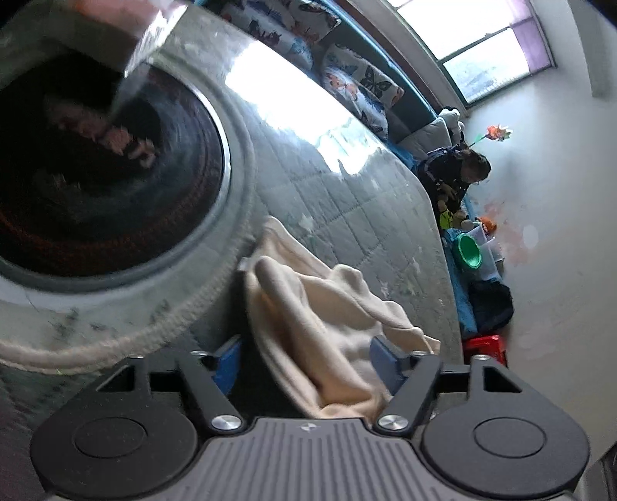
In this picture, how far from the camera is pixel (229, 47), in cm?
29 centimeters.
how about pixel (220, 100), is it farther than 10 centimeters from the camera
Yes.
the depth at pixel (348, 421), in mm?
62 millimeters.
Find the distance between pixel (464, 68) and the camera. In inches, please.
81 inches.
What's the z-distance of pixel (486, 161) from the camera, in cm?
142 centimeters.
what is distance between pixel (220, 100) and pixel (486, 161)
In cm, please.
172 centimeters.
